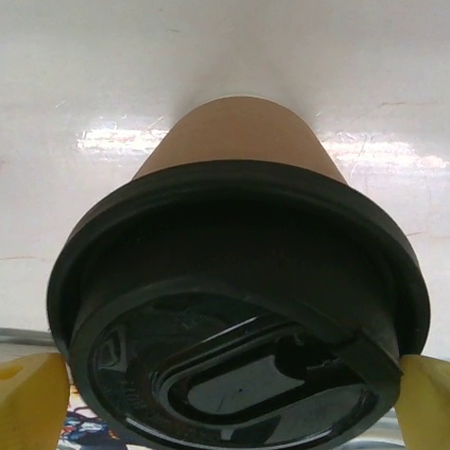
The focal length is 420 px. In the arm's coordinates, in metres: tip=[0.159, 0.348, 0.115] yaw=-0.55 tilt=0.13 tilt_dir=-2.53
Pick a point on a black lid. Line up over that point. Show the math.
Black lid: pixel (239, 322)
Spot straight below the gripper: (232, 375)
Error right in the image ~ 0.001 m
Error up in the image ~ 0.023 m
Image right, in the arm's axes = (cos(yaw), sin(yaw)) = (cos(-0.55), sin(-0.55)) = (0.853, -0.523)
Image up, in the arm's axes = (-sin(yaw), cos(yaw)) = (0.523, 0.853)
Move = error right * image right + error up * image up = 0.001 * (0.853, -0.523) + 0.023 * (0.523, 0.853) = (0.013, 0.019) m
New position = tip + move = (0.159, 0.348) + (0.013, 0.019) = (0.172, 0.367) m
Length of the move = sqrt(0.013**2 + 0.019**2) = 0.023 m
Lined up before the move (within 0.02 m)? 0.023 >= 0.02, so no
